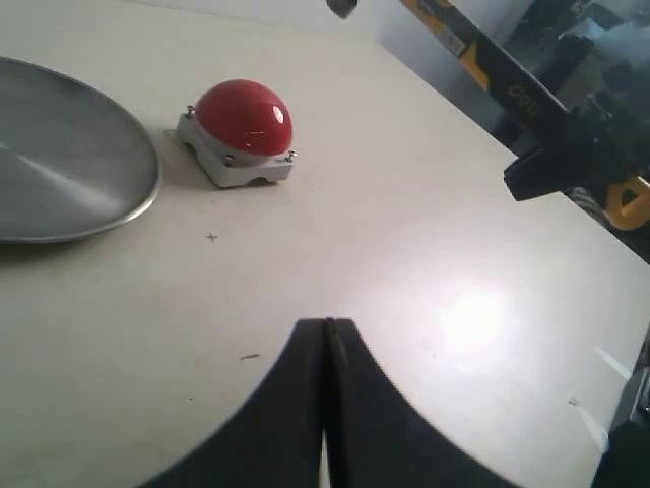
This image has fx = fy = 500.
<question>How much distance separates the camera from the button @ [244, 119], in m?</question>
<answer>Approx. 0.426 m</answer>
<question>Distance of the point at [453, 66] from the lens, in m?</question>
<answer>Approx. 1.370 m</answer>
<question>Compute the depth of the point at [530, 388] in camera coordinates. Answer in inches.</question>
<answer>Approx. 17.3 in</answer>
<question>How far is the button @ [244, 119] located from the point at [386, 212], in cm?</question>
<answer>Approx. 19.9 cm</answer>
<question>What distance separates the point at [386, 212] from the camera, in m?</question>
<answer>Approx. 0.549 m</answer>
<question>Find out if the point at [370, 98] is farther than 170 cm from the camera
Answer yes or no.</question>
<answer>No</answer>
